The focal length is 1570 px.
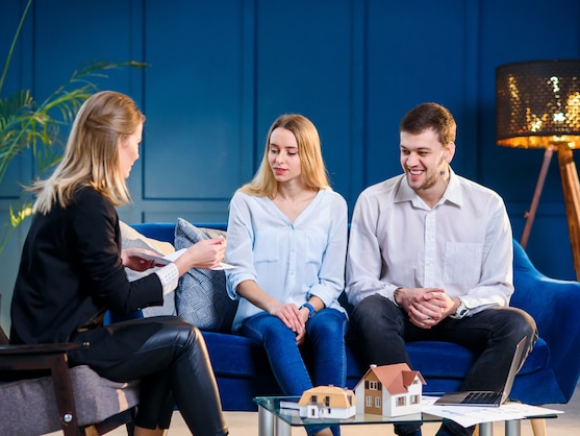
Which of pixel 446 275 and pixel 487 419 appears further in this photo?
pixel 446 275

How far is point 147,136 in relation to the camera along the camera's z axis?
8.81m

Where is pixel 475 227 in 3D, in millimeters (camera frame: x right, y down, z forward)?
(647, 35, 5491)

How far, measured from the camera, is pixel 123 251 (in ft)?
14.6

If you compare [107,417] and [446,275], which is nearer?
[107,417]

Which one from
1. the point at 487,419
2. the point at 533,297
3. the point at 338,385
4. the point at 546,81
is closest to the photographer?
the point at 487,419

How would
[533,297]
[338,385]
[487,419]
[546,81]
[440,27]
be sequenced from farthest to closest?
[440,27] → [546,81] → [533,297] → [338,385] → [487,419]

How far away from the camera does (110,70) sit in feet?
28.9

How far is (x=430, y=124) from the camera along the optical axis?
5.39 meters

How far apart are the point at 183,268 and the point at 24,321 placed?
555mm

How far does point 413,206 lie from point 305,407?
213 cm

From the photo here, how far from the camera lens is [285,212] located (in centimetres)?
555

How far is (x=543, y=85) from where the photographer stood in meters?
7.58

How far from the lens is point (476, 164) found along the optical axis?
9006 mm

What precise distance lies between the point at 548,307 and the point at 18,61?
426 cm

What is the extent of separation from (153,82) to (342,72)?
1068 millimetres

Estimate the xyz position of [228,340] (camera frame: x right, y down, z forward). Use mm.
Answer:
(-196, 390, 5010)

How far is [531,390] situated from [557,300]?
404 millimetres

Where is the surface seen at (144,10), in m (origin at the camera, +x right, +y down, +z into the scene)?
(-0.82, -1.16, 8.79)

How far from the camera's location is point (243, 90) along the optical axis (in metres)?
8.84

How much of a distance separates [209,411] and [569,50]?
18.5 ft

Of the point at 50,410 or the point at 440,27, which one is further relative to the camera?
the point at 440,27

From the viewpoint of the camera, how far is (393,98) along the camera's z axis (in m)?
8.95
